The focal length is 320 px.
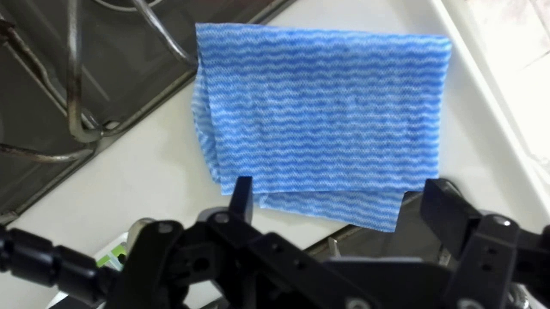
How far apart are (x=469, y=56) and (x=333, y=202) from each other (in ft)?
0.470

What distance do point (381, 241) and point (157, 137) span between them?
0.683 ft

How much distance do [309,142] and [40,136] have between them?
226mm

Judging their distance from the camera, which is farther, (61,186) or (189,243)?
(61,186)

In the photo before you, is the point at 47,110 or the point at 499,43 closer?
the point at 499,43

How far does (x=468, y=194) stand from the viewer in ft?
0.813

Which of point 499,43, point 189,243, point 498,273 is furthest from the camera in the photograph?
point 499,43

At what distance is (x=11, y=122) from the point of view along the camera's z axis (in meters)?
0.265

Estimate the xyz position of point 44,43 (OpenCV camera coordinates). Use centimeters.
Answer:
(-18.0, -8.8, 24.5)

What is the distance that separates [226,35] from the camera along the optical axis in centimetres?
21.4

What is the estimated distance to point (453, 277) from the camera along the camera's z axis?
77mm

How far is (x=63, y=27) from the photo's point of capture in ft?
0.788

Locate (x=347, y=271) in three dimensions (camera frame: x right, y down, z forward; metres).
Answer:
(0.020, 0.032, 0.088)

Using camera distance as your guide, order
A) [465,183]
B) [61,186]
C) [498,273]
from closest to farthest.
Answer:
[498,273]
[465,183]
[61,186]

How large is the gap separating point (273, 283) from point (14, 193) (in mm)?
306

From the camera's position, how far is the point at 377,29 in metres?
0.219

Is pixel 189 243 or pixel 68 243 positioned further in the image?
pixel 68 243

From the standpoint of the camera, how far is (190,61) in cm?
21.5

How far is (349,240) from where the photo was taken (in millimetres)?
270

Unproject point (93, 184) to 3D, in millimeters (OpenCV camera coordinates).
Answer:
(-158, 25, 272)

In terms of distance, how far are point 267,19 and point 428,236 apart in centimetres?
22.1

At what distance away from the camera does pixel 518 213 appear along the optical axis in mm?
248

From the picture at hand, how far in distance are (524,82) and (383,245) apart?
162 millimetres
